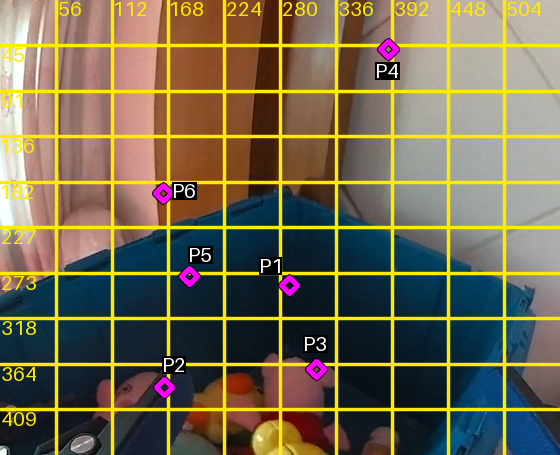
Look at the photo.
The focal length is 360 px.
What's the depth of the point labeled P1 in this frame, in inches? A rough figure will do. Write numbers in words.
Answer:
twenty-four inches
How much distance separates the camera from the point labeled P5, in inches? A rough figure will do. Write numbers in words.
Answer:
eighteen inches
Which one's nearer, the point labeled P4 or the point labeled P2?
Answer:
the point labeled P2
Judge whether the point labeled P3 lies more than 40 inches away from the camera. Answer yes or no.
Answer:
no
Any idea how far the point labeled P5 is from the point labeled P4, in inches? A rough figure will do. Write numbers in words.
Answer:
nineteen inches
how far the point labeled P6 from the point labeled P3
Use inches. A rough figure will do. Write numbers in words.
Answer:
twenty-one inches
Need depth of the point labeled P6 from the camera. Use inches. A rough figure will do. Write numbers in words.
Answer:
thirty-one inches
